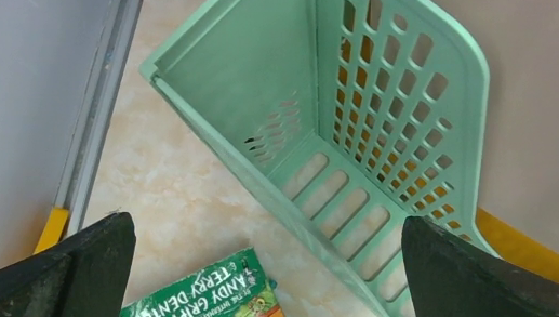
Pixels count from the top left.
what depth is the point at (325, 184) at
41.9 centimeters
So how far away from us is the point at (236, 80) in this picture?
22.3 centimeters
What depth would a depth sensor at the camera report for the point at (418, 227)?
13.4 centimeters
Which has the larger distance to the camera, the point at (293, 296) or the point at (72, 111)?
the point at (72, 111)
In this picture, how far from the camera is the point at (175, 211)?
42.9 centimeters
